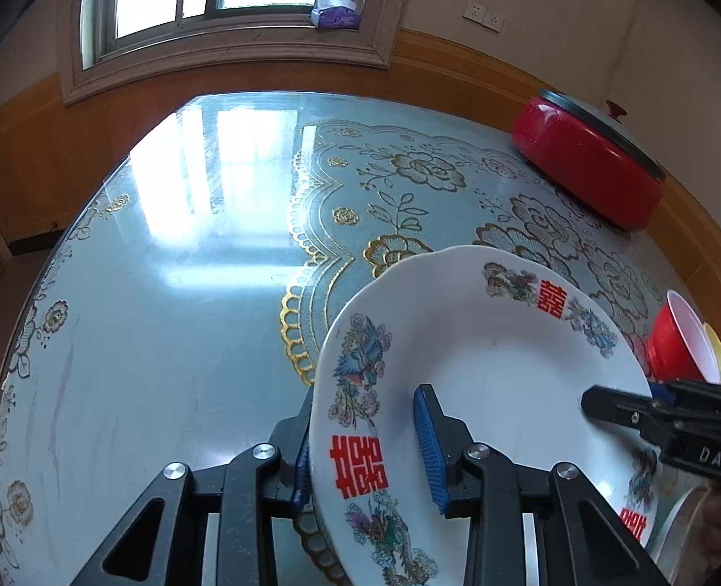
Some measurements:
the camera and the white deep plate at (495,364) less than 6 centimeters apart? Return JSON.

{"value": false}

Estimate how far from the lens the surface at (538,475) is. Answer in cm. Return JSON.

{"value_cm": 6.3}

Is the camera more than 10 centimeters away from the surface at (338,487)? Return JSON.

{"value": false}

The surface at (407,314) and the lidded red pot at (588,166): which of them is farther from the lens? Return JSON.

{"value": "lidded red pot at (588,166)"}

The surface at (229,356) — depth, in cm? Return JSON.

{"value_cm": 13.4}

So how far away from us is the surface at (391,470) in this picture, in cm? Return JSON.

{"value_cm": 8.9}

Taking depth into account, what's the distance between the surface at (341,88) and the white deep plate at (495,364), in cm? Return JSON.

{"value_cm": 114.6}

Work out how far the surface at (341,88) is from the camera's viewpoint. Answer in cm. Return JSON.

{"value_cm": 94.4}

